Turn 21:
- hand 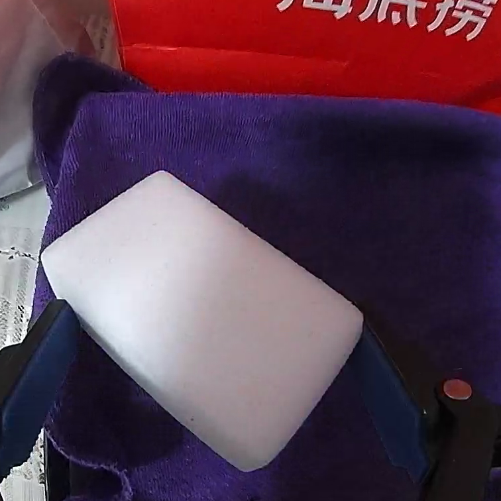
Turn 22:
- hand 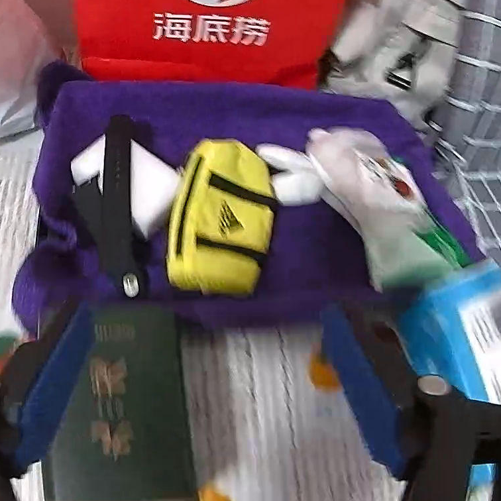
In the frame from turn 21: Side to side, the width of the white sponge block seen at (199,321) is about 5 centimeters.
